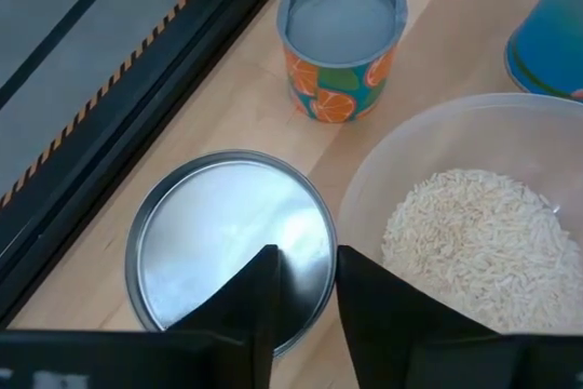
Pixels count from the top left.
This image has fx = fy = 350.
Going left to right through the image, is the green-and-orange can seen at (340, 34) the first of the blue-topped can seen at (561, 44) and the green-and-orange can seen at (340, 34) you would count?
yes
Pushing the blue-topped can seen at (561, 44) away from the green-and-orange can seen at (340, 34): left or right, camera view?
right
